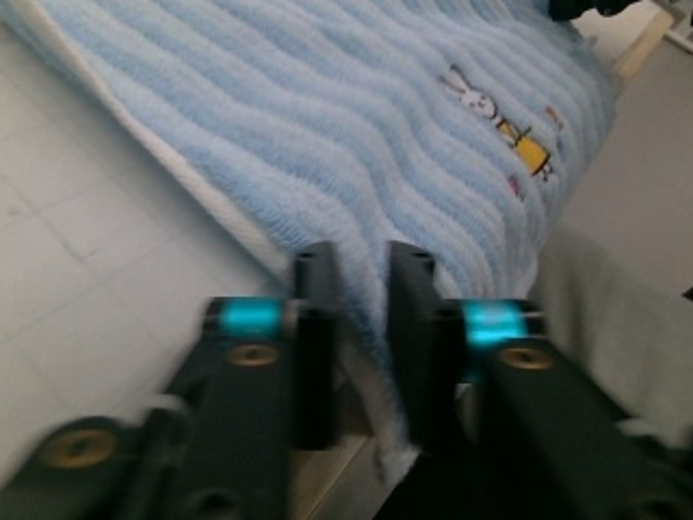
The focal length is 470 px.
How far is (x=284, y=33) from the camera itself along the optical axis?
0.167 meters

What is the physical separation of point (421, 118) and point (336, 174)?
5.9 centimetres

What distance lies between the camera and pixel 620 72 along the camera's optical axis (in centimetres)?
29.4

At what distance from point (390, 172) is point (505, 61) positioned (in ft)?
0.364

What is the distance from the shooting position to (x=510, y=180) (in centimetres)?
17.1

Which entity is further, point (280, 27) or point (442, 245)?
point (280, 27)

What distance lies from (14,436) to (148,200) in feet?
0.176

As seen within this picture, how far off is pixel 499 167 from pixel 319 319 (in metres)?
0.119

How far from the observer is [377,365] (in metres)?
0.103

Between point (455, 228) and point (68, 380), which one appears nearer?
point (68, 380)

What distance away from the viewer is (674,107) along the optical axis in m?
1.965

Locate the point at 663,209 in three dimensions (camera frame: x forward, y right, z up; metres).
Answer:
(1.452, 0.938, 0.151)

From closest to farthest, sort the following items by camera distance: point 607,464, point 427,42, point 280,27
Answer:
point 607,464 < point 280,27 < point 427,42

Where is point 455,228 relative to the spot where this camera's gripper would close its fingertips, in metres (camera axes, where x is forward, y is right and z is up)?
(0.027, 0.030, 0.017)

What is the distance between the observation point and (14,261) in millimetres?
96

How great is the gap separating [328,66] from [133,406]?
0.426ft

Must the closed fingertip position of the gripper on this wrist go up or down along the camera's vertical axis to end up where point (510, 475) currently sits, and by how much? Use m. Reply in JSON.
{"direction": "down", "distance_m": 0.020}

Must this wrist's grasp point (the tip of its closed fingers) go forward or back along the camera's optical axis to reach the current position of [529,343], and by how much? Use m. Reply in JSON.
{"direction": "back", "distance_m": 0.039}

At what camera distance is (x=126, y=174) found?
10.6 centimetres

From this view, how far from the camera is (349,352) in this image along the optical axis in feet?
0.336

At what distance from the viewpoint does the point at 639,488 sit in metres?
0.050

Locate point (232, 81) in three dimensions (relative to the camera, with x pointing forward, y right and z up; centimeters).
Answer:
(14.2, -3.5, 5.5)

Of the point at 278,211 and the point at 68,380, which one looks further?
the point at 278,211

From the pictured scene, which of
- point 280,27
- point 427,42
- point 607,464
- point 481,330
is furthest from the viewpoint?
point 427,42

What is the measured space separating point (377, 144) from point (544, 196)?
78 millimetres

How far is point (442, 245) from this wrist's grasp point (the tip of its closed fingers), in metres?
0.033

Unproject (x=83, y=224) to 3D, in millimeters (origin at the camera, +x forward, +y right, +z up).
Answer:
(107, -63, 9)
